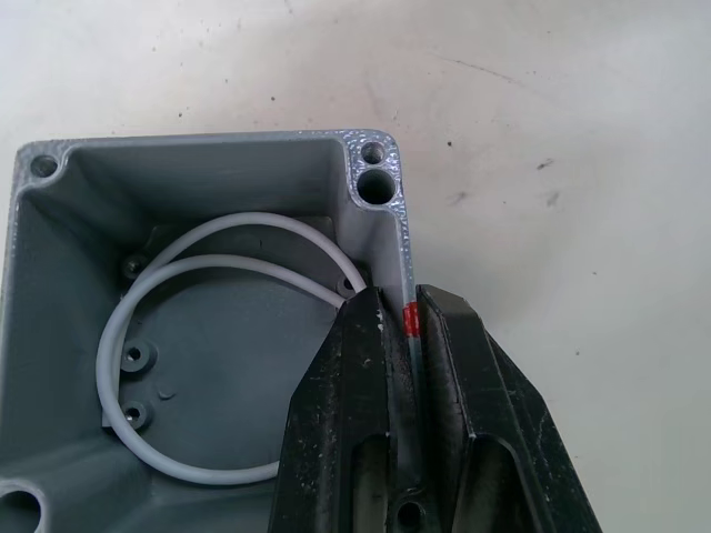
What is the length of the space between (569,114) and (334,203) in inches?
3.37

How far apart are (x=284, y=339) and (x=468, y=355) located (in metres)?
0.053

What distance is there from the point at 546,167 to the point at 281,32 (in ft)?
0.298

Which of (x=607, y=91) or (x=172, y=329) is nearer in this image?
(x=172, y=329)

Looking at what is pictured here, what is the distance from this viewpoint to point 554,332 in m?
0.115

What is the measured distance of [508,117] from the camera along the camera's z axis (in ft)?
0.439

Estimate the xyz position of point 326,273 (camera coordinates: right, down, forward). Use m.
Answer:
(-0.007, 0.002, 0.111)

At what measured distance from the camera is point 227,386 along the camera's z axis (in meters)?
0.106

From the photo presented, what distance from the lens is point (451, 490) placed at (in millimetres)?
66

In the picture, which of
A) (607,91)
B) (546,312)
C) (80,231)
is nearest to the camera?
(80,231)

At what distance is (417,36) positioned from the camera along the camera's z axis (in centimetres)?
13.9

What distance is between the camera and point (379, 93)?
0.434 ft

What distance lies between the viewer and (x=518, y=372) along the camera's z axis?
69 mm

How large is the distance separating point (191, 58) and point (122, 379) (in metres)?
0.093

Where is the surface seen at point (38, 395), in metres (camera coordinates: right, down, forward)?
(-0.059, 0.025, 0.081)

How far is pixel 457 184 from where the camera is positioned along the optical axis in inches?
4.95

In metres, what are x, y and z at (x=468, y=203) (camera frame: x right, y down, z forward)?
(0.032, -0.017, 0.124)

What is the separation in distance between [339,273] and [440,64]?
3.01 inches

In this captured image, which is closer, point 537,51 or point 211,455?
point 211,455

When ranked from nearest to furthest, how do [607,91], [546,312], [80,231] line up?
1. [80,231]
2. [546,312]
3. [607,91]

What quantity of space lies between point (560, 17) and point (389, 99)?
2.74 inches

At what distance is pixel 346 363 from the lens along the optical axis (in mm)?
68
